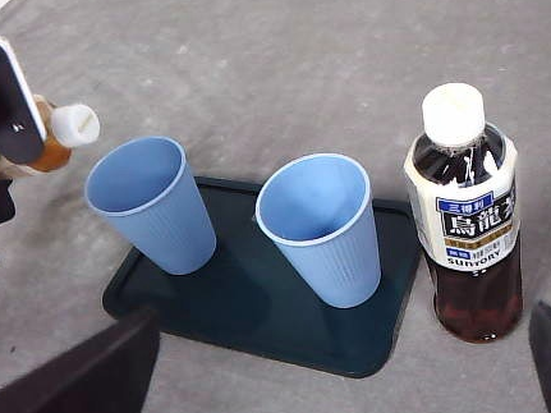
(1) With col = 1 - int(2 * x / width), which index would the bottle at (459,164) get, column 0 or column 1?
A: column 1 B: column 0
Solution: B
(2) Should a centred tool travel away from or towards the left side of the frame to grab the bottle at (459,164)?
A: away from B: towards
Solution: A
